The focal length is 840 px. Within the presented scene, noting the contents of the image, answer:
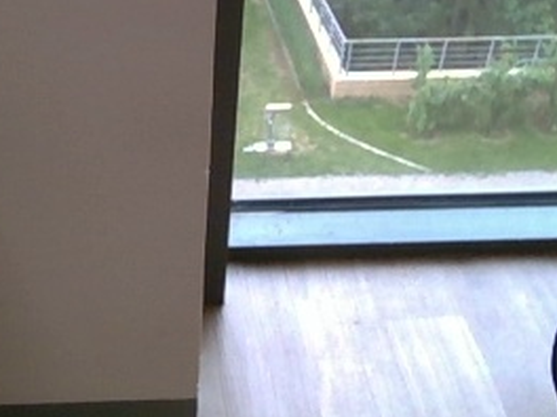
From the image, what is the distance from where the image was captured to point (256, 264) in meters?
1.163

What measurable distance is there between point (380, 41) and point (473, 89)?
148mm

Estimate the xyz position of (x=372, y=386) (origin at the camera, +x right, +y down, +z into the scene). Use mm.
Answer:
(104, 205, 1025)

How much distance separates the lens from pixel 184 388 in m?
0.817

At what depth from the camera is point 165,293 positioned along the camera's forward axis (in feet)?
2.418

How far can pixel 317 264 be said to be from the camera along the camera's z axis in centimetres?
117.4

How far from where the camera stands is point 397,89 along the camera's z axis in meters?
1.067

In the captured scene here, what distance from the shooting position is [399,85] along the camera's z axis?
1065mm

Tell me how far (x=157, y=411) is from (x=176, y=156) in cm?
31.0

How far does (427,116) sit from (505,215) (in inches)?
8.93

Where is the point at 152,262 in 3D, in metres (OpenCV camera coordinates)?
(-0.107, 0.045, 0.711)

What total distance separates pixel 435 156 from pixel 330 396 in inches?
13.67

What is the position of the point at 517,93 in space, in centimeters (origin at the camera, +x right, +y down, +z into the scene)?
(29.6, -14.7, 110.9)

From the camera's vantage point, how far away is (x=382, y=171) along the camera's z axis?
113.9cm

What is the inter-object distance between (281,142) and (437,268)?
28.6cm

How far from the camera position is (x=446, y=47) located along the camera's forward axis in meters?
1.046

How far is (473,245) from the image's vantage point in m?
1.222
